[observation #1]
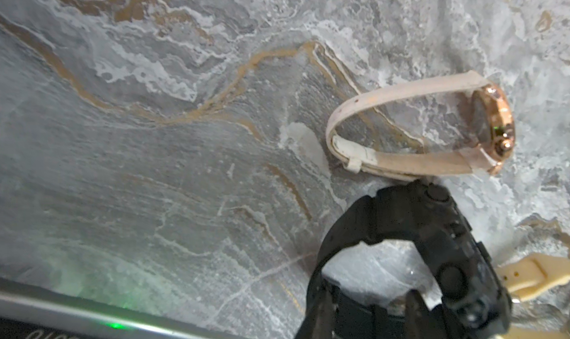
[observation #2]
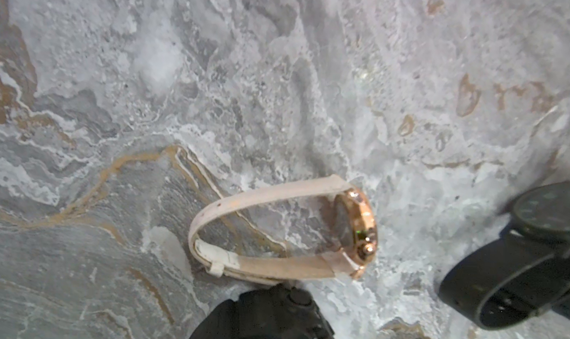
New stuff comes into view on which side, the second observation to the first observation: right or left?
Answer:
Left
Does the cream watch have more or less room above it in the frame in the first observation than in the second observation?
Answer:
Less
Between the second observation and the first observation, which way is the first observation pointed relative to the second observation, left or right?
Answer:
Left
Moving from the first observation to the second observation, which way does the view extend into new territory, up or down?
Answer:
Up
